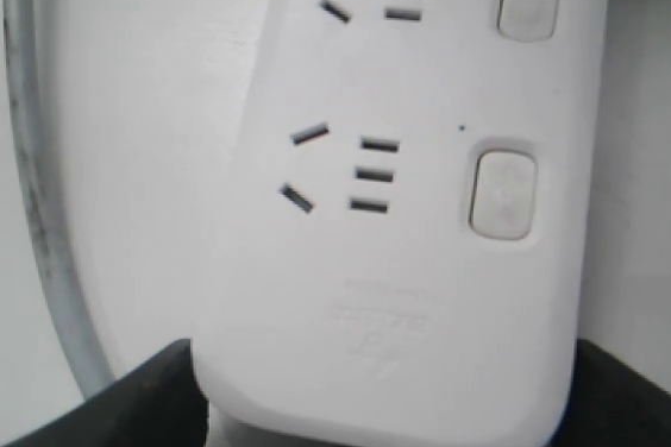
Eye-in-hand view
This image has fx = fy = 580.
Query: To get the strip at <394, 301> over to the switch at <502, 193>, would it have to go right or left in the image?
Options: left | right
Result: right
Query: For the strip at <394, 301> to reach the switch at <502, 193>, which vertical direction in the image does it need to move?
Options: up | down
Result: up
